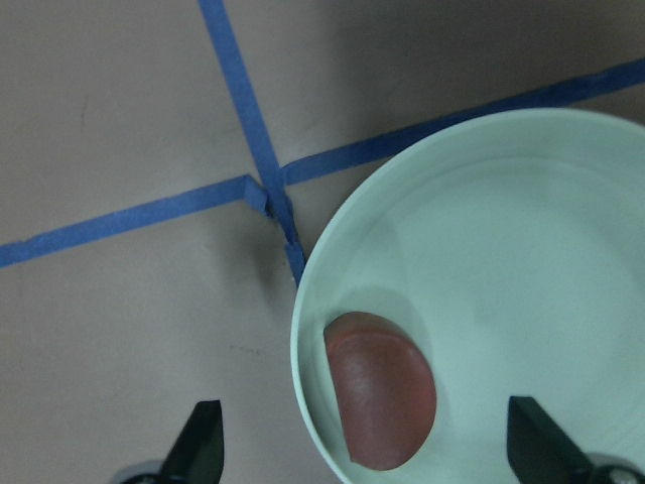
What's the left-right and up-down distance between where the gripper is pointing and the plate near <524, 231> (millimeters)?
Answer:
75 to the right / 57 up
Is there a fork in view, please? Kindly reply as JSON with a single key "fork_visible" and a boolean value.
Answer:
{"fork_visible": false}
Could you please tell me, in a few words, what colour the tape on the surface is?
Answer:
Blue
What's the along-axis gap between the gripper tips and the plate near <524, 231> (millimeters)? Number only.
Answer:
54
Determine the left-right offset of the spot near <382, 388> from the fingertips. Give it in millimeters.
Answer:
10 to the right
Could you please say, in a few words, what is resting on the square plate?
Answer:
The plate is round; a reddish-brown object
